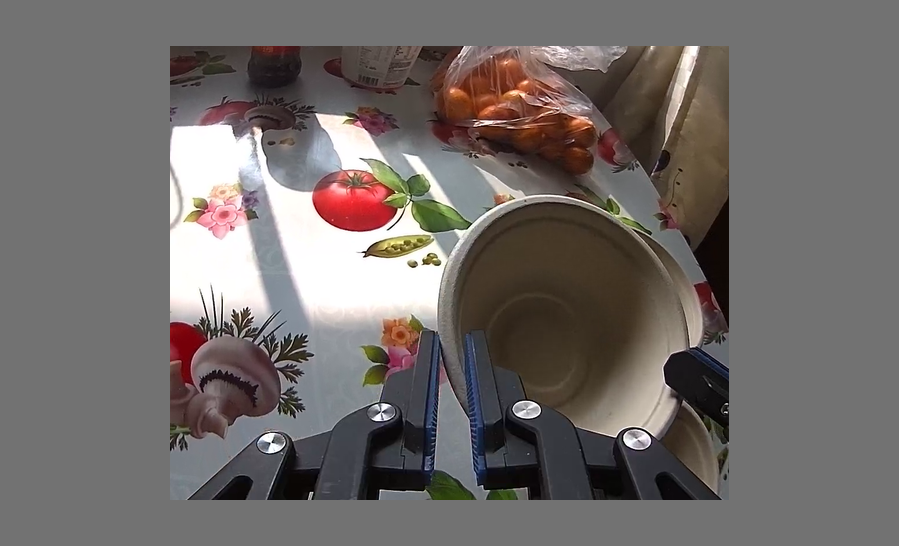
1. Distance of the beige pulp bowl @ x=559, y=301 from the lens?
19.3 centimetres
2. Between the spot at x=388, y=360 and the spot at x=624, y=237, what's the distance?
15.3 centimetres
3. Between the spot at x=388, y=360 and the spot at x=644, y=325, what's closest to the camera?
the spot at x=644, y=325
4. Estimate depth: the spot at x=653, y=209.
40.2 centimetres
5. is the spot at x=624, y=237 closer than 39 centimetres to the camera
yes
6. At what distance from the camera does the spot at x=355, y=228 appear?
25.8 centimetres
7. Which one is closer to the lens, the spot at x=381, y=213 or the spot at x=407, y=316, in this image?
the spot at x=407, y=316
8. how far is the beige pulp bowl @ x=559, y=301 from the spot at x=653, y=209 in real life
30.7 centimetres
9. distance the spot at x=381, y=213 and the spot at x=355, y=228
2.7 centimetres
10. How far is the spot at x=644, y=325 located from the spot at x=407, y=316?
14.6 centimetres
